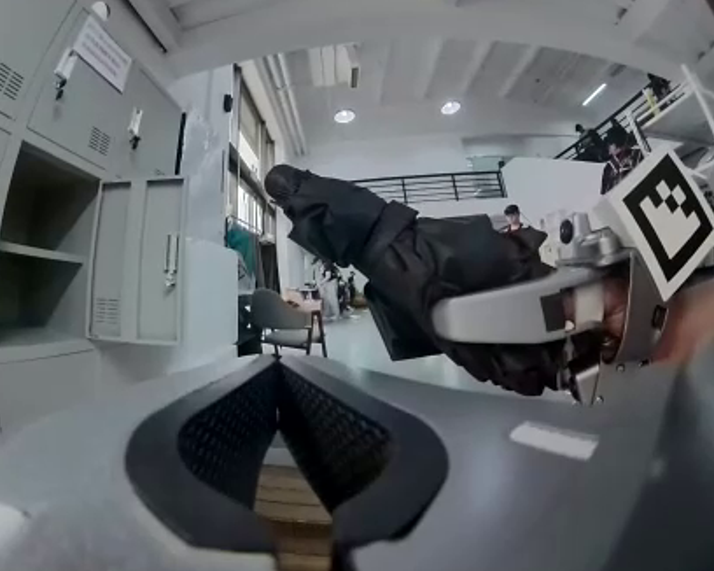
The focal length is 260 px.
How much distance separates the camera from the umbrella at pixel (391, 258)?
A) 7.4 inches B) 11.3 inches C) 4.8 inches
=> A
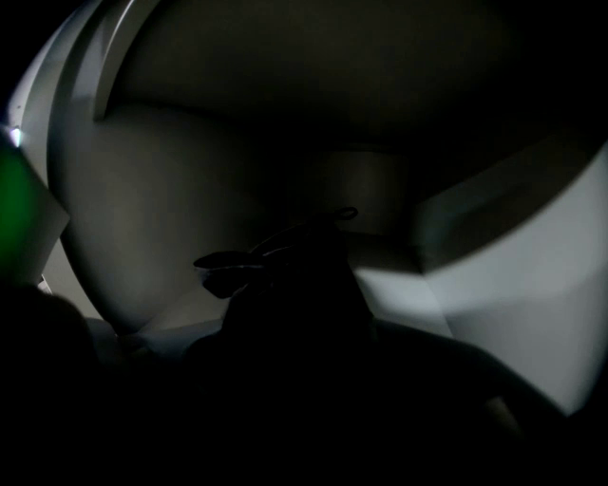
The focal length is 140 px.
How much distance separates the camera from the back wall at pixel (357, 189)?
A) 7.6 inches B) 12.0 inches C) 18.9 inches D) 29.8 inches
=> B
